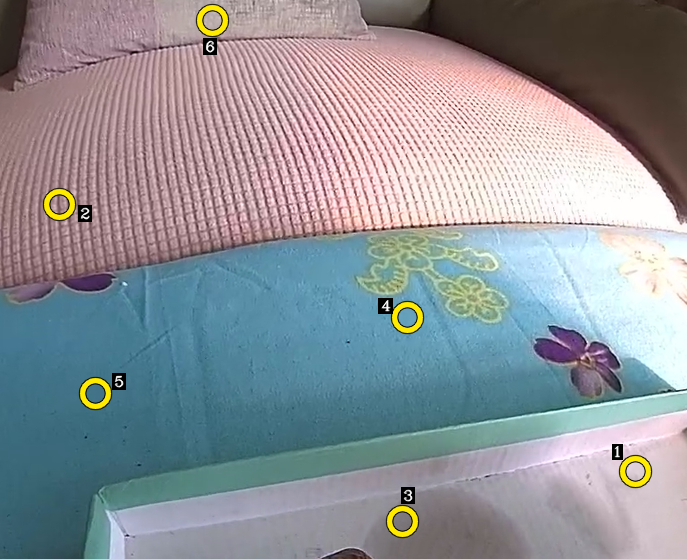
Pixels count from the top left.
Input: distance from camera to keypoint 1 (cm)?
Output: 20.4
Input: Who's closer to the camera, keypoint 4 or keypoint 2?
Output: keypoint 4
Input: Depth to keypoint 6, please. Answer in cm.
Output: 56.2
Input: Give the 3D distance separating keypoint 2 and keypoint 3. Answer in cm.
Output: 28.9
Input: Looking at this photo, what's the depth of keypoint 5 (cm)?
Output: 20.7
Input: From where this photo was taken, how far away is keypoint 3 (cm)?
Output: 17.6
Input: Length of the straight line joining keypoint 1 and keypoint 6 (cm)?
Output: 58.3
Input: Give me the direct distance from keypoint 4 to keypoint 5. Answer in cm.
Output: 14.5
